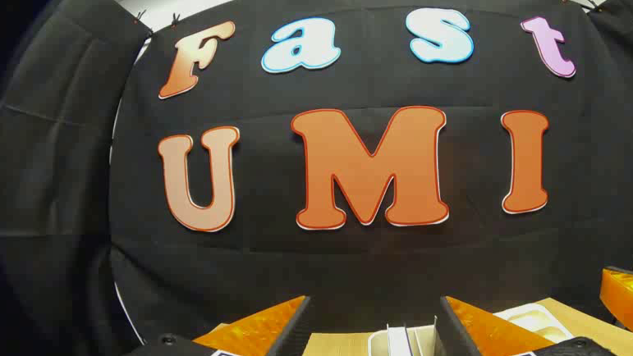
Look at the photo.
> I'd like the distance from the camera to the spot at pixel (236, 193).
It's about 67.9 cm away.
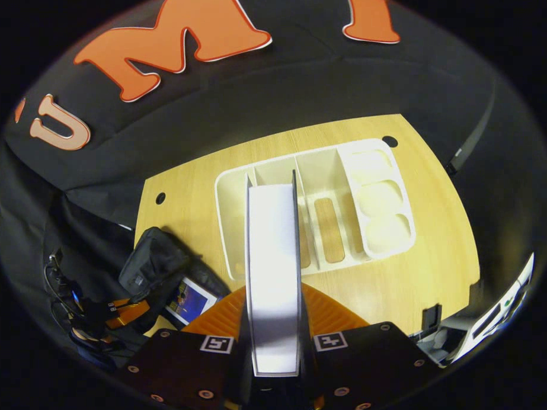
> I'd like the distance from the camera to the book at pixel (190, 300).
It's about 41.4 cm away.
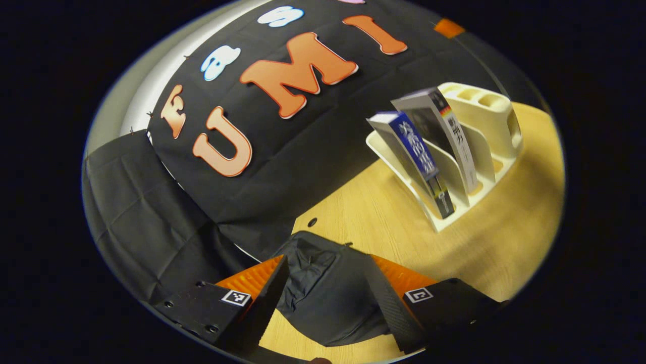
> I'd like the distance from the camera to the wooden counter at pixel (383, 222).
It's about 40.8 cm away.
